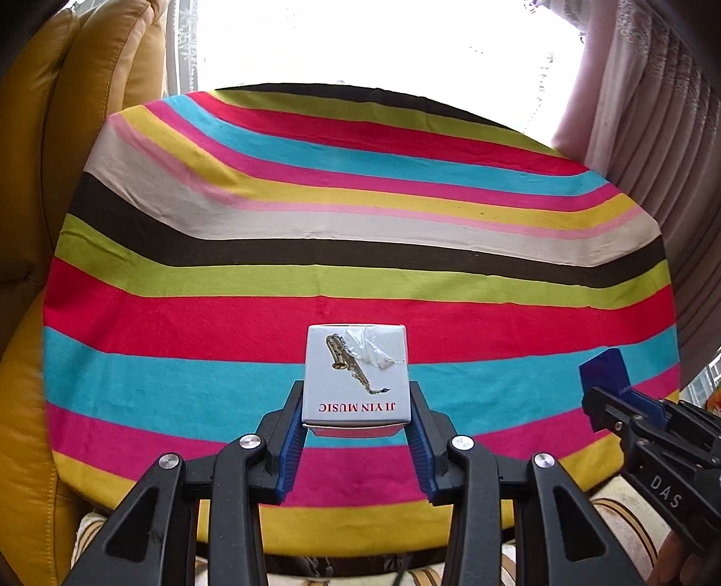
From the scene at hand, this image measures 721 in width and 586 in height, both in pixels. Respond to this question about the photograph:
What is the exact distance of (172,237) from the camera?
10.31 inches

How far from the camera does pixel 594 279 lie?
0.35 metres

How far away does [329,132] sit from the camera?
0.44 meters

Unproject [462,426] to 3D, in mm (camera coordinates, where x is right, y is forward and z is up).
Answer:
(77, 185, -98)

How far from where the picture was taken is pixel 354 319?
239 mm

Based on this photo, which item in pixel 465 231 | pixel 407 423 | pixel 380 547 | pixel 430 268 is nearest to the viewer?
pixel 407 423

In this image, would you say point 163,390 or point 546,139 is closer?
point 163,390

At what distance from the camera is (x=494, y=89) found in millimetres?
422

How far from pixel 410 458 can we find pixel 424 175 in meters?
0.42

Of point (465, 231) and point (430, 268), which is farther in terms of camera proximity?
point (465, 231)

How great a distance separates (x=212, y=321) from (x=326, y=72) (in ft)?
1.64

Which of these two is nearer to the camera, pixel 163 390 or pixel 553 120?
pixel 163 390

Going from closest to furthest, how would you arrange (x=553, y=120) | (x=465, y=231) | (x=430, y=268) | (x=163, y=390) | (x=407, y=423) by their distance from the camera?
(x=407, y=423) → (x=163, y=390) → (x=430, y=268) → (x=465, y=231) → (x=553, y=120)

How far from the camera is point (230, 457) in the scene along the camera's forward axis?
0.207 feet

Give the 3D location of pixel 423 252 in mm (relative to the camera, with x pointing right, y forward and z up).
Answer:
(72, 318, 47)

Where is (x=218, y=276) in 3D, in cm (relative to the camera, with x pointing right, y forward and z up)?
(-13.8, 25.4, 1.8)

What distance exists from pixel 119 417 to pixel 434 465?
0.746 feet

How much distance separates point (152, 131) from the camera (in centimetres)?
23.1

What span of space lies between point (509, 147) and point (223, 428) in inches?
25.76

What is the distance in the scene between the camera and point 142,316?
208 mm

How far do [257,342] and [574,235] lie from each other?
1.726ft

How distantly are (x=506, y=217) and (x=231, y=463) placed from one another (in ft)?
1.57

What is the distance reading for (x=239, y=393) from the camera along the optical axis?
0.18 metres
